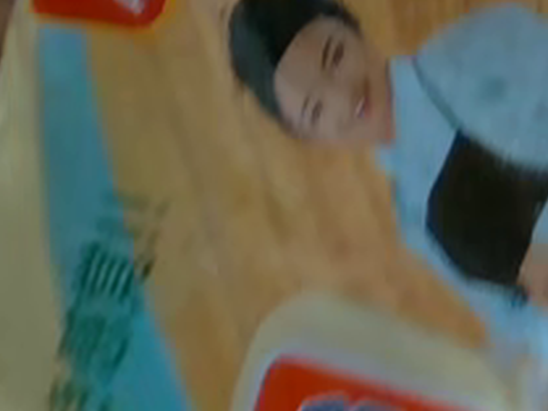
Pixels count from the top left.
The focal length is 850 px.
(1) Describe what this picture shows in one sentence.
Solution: A blurry close-up of what looks like printed packaging, with a smiling person in a light blue top shown sideways against a wood-look background, a blue strip with a dark green design on the left, and red labels at the top and bottom.
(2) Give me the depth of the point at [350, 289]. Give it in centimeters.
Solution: 9.9 cm
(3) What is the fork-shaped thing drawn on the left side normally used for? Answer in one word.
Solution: Eating
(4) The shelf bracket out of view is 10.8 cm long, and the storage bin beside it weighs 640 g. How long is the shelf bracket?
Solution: 10.8 cm
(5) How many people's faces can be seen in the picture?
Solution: Just one
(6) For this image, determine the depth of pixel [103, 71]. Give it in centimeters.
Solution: 9.0 cm
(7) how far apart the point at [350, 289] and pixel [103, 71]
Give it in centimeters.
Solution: 3.7 cm
